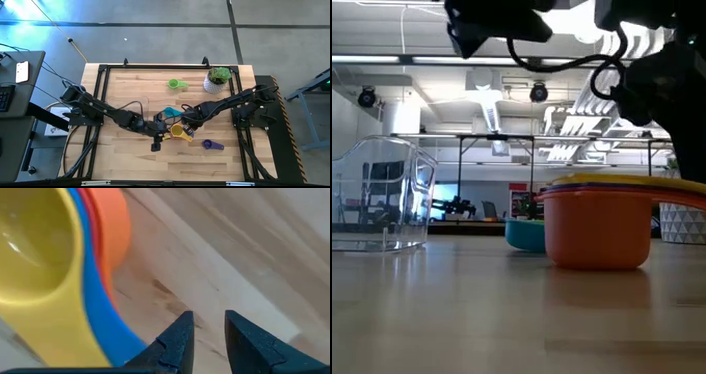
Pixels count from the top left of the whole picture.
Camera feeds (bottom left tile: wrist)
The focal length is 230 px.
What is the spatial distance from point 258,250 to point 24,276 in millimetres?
138

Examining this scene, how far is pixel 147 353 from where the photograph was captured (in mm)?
65

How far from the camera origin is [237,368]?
0.271 ft

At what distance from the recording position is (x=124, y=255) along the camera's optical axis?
0.539 feet

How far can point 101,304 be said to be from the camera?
0.349ft

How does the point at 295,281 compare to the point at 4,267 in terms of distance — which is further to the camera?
the point at 295,281

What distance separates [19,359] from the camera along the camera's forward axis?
8.66 inches

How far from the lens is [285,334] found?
6.34 inches

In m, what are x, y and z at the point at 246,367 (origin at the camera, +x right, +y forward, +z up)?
(0.028, 0.074, -0.029)

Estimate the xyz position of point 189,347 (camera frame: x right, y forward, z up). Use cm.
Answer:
(0.8, 7.4, -2.2)

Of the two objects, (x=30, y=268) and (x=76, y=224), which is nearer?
(x=76, y=224)

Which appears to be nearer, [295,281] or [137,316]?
[295,281]

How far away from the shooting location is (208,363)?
18.2 cm

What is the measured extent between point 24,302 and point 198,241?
4.11 inches

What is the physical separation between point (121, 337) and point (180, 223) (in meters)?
0.085

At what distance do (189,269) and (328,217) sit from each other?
9.6 centimetres

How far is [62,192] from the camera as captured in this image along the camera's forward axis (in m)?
0.095

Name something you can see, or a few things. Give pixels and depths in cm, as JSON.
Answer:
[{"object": "blue cup", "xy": [98, 287], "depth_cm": 10.6}, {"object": "red cup", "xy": [91, 196], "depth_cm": 10.4}]
